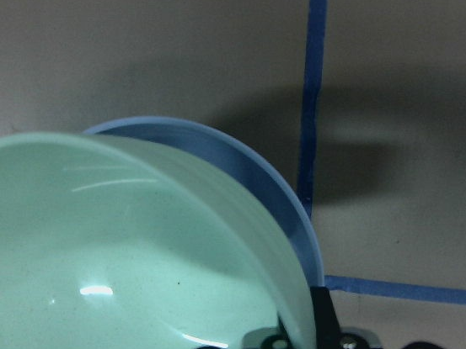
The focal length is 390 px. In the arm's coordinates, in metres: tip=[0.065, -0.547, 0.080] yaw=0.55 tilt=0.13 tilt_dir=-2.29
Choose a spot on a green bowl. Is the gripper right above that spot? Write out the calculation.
Green bowl: pixel (127, 254)
Going straight down, the gripper lands at: (309, 242)
Gap right in the image ~ -0.085 m
Gap up in the image ~ 0.015 m (as if seen from straight overhead; perspective puts the point's pixel below the landing spot)
Image right, in the arm's axes = (cos(yaw), sin(yaw)) = (cos(0.55), sin(0.55)) = (0.853, 0.523)
Image up, in the arm's axes = (-sin(yaw), cos(yaw)) = (-0.523, 0.853)
Move = gap right * image right + gap up * image up = -0.085 * (0.853, 0.523) + 0.015 * (-0.523, 0.853) = (-0.080, -0.032) m
Target = tip + move = (0.065, -0.547) + (-0.080, -0.032) = (-0.015, -0.579) m
Distance to move = sqrt((-0.080)**2 + (-0.032)**2) = 0.086 m
Lined up (within 0.02 m)? 0.086 >= 0.02, so no
